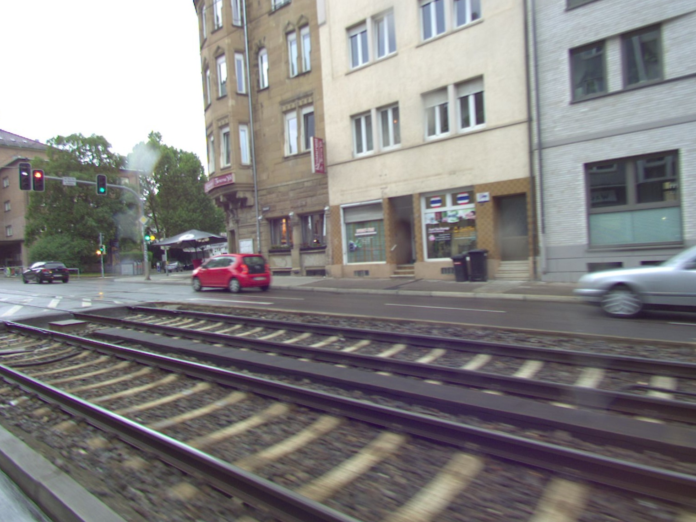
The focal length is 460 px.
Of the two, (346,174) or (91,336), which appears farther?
(346,174)

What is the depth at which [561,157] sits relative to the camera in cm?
1426

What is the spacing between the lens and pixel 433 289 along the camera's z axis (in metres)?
14.9

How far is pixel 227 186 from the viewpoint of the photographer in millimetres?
22459

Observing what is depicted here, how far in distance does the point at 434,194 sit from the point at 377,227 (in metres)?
2.85

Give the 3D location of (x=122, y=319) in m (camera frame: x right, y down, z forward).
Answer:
(-6.03, 1.52, 11.84)

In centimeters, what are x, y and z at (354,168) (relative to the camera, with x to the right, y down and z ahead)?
(26, -374, 1900)

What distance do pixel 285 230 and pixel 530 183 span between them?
497 inches

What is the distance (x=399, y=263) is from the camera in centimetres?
1880

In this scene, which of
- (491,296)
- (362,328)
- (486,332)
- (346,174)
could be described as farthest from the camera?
(346,174)

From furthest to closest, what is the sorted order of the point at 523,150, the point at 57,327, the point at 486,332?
the point at 523,150, the point at 57,327, the point at 486,332

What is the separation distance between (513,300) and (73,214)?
51.1m

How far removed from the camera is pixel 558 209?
14378mm

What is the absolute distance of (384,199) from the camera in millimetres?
18189

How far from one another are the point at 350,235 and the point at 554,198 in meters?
8.11

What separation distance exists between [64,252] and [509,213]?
43.5 m

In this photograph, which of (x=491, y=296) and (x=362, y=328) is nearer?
(x=362, y=328)

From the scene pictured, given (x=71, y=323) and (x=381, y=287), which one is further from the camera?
(x=381, y=287)

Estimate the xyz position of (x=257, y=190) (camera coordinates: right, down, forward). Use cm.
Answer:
(-454, -342, 2262)

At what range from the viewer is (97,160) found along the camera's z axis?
5053 centimetres

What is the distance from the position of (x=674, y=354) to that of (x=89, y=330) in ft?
33.8

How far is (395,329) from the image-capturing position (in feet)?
26.3

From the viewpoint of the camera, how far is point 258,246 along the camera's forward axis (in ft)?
74.7
